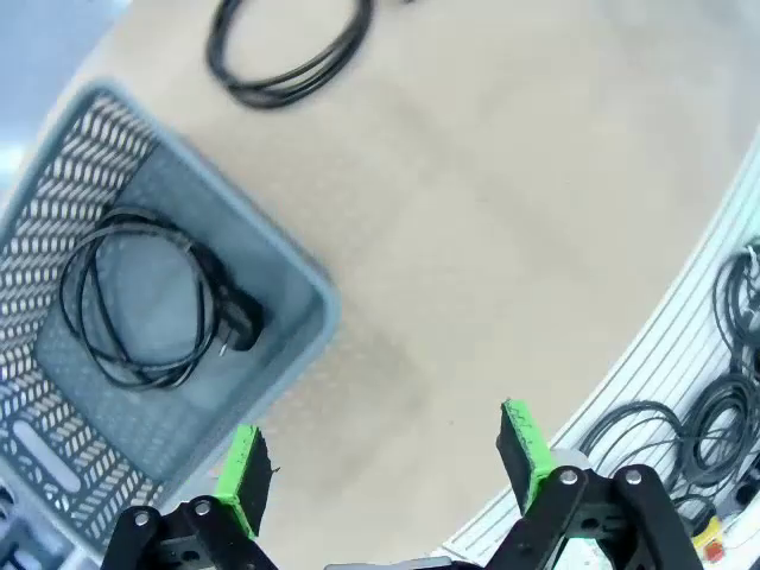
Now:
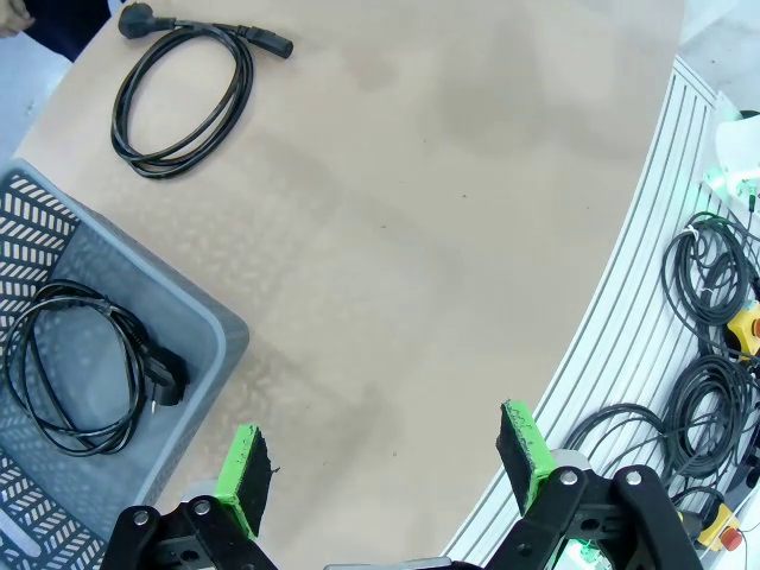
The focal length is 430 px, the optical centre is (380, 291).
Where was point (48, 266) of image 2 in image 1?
[117, 188]
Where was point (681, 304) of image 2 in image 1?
[724, 318]
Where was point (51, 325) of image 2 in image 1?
[114, 249]
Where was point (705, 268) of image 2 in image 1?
[753, 290]
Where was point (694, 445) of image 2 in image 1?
[703, 456]
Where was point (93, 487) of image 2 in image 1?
[140, 419]
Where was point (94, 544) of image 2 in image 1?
[133, 476]
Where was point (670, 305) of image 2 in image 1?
[714, 317]
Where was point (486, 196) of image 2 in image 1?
[587, 188]
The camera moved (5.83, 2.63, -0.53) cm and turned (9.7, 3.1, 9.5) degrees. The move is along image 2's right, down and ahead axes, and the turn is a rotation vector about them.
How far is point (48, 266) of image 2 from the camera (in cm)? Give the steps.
Same point in image 1: (117, 188)
Lens distortion: too large to triangulate
Estimated depth ≈ 31.6 cm
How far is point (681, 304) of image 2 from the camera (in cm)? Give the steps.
Same point in image 1: (724, 318)
Lens distortion: too large to triangulate
Estimated depth ≈ 56.2 cm
